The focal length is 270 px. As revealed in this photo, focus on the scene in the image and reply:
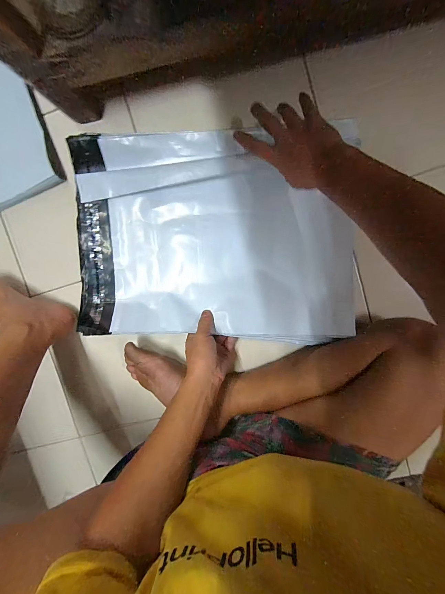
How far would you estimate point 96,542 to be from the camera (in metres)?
0.270

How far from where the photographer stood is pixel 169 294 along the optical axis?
478 mm

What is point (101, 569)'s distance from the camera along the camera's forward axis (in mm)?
253

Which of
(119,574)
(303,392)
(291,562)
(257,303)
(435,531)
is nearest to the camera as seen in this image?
(435,531)

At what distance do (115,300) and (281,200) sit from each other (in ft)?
1.103

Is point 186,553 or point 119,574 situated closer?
point 186,553

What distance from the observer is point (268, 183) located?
42.5cm

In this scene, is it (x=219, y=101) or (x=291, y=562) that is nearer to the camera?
(x=291, y=562)

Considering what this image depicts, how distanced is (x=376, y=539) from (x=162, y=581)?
158mm

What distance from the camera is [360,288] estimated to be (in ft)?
1.507

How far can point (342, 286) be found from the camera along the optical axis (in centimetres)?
42.4

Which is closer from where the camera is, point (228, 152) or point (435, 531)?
point (435, 531)

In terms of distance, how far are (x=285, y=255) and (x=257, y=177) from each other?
0.441 feet

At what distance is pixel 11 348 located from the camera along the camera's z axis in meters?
0.397

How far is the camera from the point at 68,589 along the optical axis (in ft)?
0.772

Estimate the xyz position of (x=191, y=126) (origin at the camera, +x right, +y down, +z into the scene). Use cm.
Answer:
(-5.5, -30.2, 46.9)

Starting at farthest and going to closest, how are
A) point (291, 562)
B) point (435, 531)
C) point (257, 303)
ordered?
1. point (257, 303)
2. point (291, 562)
3. point (435, 531)

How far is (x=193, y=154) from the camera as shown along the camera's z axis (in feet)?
1.433

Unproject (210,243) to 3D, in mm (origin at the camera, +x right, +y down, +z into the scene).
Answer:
(-21, -93, 464)

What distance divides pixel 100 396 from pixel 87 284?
22.6cm

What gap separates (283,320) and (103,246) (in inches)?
13.62

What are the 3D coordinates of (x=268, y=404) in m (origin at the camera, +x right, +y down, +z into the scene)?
(0.075, 0.176, 0.435)

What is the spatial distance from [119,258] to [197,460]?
0.353 meters
